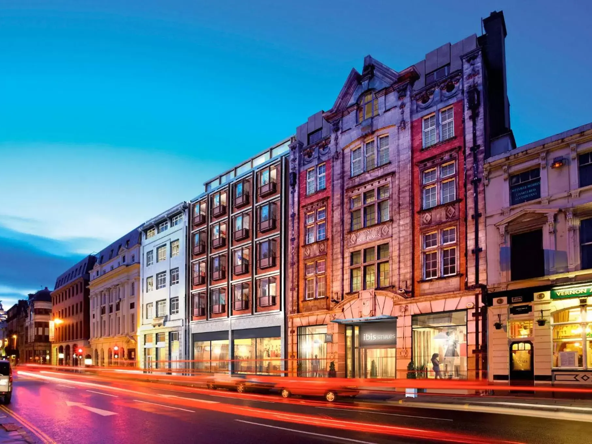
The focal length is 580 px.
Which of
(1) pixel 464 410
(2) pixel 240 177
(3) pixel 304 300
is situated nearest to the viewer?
(1) pixel 464 410

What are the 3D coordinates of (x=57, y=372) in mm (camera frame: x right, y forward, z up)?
(-29326, 70488, -18485)

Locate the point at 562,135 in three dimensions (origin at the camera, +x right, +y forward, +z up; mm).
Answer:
(12256, 26538, 3958)

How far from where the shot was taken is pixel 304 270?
41.7 meters

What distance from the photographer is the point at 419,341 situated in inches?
1280

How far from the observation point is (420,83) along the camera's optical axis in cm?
3455

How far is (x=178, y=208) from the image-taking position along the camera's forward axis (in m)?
59.8

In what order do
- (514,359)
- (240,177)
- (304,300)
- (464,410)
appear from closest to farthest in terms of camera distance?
(464,410) < (514,359) < (304,300) < (240,177)

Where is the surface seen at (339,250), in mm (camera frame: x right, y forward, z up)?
(2922, 38521, -1914)

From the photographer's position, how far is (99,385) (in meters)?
39.2

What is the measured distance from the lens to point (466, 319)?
2981cm

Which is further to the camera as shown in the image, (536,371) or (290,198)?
(290,198)

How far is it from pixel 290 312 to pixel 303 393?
1558 centimetres

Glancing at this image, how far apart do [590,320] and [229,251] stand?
3280 cm

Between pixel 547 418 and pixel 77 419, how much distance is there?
49.9 ft

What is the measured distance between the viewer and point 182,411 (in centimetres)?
2021

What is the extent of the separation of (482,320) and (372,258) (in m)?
9.06

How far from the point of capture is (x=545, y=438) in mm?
13572

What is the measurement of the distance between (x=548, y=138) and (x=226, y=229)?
31.5 meters

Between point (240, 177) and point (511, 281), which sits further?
point (240, 177)

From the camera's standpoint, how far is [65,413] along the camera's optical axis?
2054 centimetres

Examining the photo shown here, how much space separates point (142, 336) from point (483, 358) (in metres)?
45.8

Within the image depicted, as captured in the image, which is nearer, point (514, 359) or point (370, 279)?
point (514, 359)
